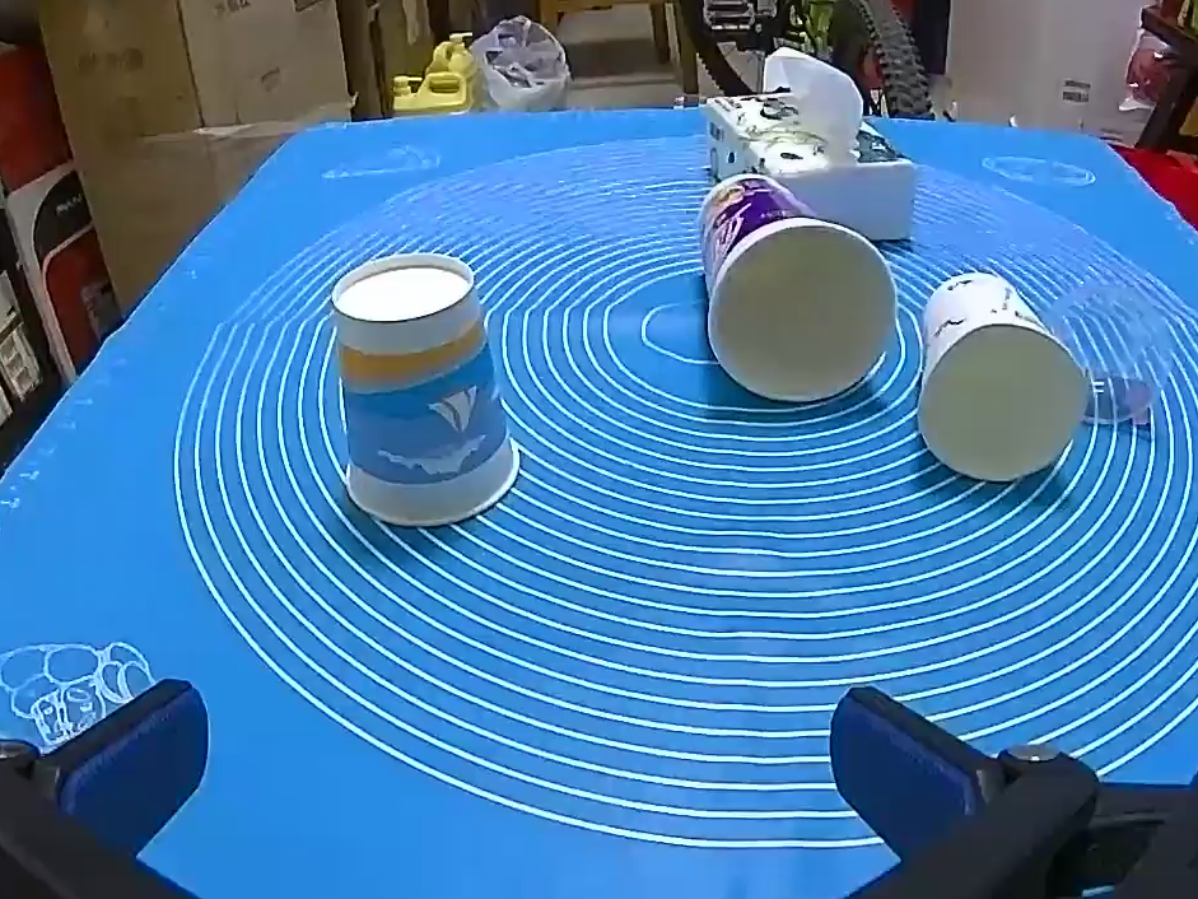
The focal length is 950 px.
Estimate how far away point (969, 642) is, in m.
0.290
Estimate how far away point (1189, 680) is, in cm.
26.1
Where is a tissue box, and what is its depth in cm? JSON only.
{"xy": [858, 182], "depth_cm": 48.9}
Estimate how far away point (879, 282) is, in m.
0.371
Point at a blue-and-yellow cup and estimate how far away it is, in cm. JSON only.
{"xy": [428, 423], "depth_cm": 33.6}
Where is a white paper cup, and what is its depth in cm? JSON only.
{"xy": [1001, 389], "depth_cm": 32.9}
